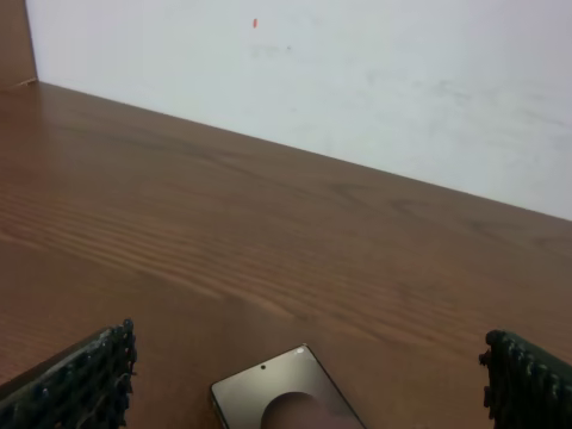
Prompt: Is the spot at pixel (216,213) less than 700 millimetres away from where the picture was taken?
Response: Yes

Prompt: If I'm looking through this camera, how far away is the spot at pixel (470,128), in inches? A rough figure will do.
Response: The depth is 21 inches.

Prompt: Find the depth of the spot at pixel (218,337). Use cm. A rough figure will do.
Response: About 29 centimetres from the camera.

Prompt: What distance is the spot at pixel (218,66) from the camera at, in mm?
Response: Around 574 millimetres.

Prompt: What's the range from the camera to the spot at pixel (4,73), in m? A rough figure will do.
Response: 0.59 metres.

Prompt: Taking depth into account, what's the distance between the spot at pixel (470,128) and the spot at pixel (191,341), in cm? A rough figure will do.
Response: 48 centimetres

